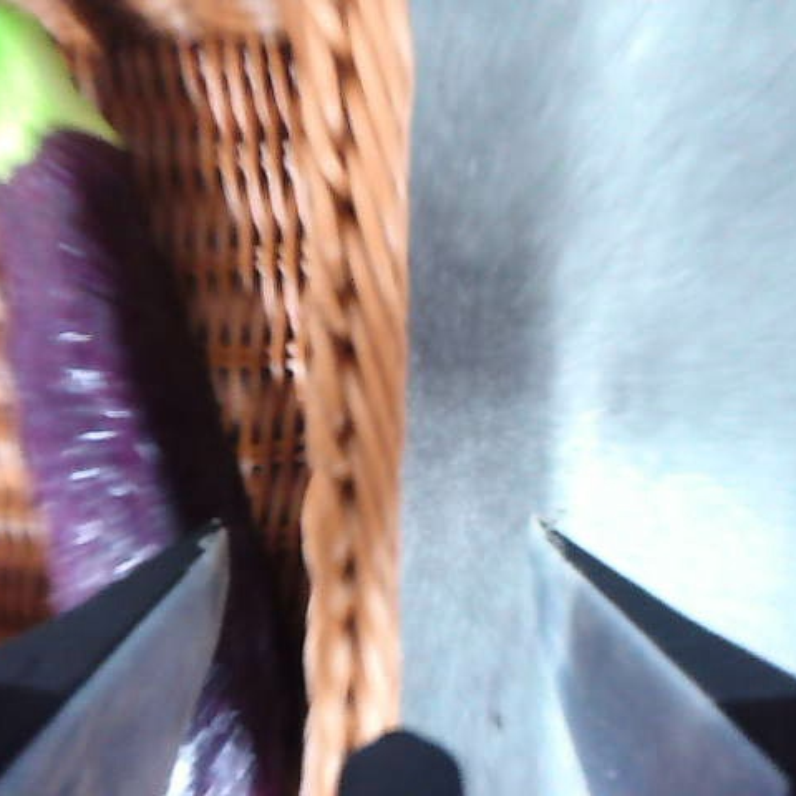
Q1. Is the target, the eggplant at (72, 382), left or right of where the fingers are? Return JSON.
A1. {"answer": "left"}

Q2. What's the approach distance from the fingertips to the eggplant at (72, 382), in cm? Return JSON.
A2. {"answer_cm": 1.8}

